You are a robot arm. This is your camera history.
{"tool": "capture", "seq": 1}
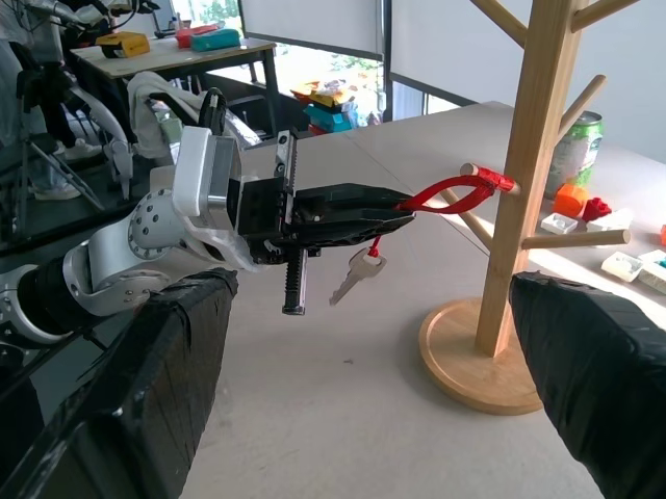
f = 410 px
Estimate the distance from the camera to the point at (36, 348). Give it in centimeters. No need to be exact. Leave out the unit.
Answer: 34
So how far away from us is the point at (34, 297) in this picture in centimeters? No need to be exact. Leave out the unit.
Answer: 32
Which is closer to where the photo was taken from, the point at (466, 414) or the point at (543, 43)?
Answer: point at (543, 43)
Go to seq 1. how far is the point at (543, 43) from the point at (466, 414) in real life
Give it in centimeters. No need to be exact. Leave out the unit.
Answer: 27
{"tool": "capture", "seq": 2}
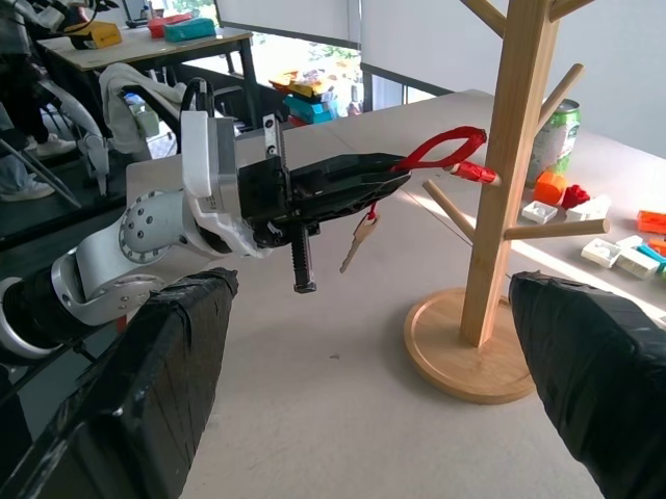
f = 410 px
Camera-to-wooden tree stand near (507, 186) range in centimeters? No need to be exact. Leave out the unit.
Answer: 27
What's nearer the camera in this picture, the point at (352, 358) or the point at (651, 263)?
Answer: point at (352, 358)
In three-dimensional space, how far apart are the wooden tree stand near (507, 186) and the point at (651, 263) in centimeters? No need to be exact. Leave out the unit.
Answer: 30
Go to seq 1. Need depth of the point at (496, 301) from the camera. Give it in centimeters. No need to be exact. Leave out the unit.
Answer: 33
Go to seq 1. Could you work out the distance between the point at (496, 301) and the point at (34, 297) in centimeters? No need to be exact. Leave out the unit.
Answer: 37
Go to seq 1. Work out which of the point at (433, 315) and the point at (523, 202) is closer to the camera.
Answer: point at (523, 202)
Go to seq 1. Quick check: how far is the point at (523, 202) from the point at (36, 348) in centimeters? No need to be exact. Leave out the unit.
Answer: 40
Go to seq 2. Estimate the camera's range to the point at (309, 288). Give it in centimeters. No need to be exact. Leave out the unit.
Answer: 32
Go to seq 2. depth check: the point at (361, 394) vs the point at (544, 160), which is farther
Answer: point at (544, 160)
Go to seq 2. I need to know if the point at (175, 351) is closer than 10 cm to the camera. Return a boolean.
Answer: true
